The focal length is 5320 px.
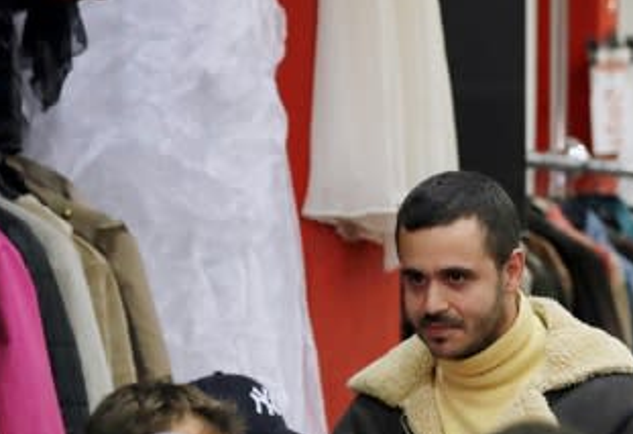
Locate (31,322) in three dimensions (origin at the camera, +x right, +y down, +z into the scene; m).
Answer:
(-0.52, 0.19, 9.79)

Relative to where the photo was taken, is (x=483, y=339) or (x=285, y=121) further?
(x=285, y=121)

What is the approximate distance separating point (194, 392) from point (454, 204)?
1.59 ft

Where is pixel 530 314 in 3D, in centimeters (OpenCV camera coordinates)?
(32, 15, 804)

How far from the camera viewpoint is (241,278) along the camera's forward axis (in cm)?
1089

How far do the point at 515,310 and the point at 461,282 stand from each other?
15 centimetres

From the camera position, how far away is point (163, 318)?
10.9 meters

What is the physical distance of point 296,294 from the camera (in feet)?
36.3

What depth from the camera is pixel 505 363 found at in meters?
7.93

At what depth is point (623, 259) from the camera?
13.5 m

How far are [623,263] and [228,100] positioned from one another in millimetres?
2663

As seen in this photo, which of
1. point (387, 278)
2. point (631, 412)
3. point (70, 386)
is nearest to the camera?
point (631, 412)

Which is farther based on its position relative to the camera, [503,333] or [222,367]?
[222,367]

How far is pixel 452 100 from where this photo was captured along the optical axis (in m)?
11.7

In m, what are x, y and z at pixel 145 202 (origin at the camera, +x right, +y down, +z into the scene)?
(-0.35, -0.03, 10.93)

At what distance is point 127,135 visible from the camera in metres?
10.9

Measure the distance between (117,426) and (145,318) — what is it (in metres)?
2.70

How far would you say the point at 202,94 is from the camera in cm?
1089

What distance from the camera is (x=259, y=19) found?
36.4 feet

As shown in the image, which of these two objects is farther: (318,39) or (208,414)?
(318,39)

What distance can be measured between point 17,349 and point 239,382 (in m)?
0.88

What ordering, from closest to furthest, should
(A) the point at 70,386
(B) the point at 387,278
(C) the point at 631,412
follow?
(C) the point at 631,412 → (A) the point at 70,386 → (B) the point at 387,278

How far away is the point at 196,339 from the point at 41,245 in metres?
0.89
